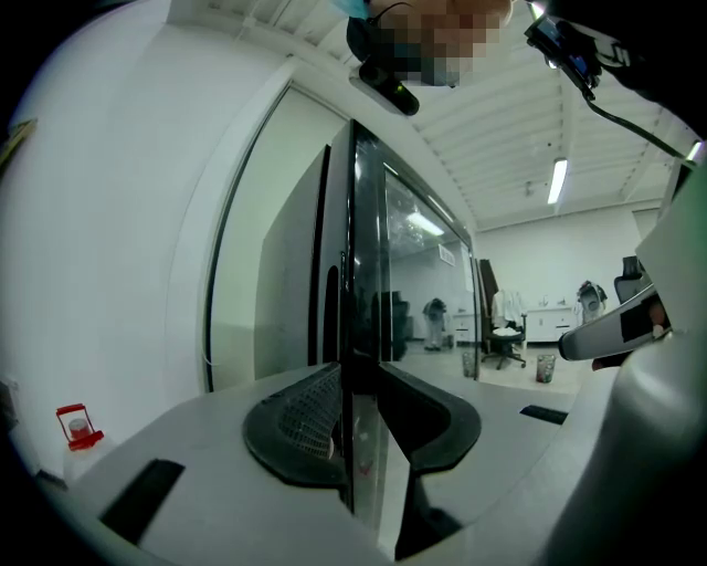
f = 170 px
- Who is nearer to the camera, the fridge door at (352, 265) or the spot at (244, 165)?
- the fridge door at (352, 265)
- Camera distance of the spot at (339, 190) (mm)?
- ~117 mm
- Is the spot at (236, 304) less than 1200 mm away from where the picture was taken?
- yes
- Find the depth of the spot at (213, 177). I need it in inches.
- ~20.7 in
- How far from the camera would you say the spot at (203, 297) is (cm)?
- ~52.9 cm
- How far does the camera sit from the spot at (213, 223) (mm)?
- ~549 mm
